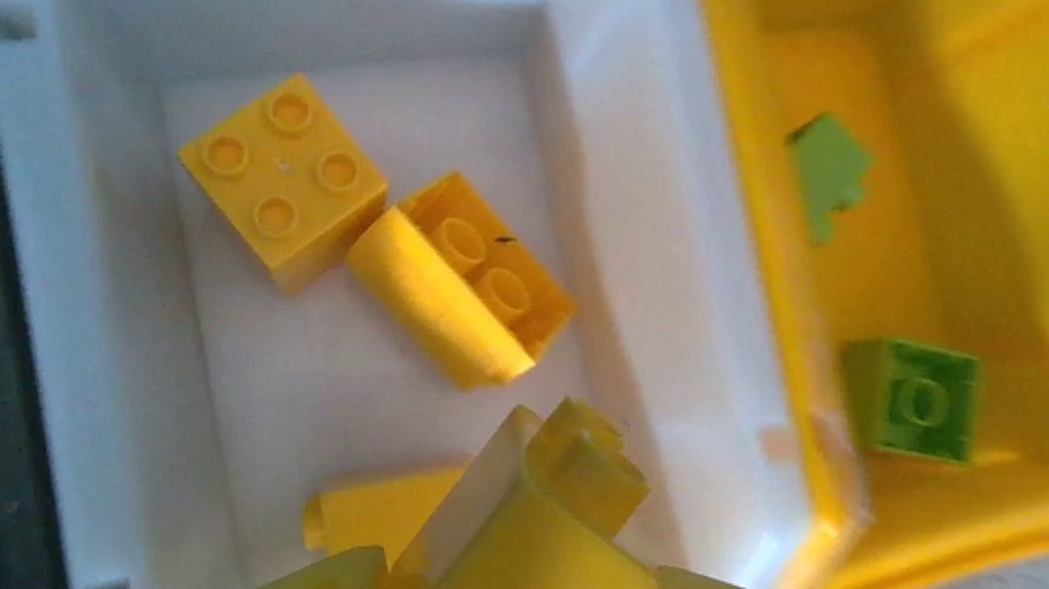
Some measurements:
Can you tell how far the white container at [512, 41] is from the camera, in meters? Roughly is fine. 0.20
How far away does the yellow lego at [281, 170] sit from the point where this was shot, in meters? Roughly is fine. 0.15
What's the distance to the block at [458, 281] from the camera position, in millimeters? 159
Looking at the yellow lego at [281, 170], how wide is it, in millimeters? 31
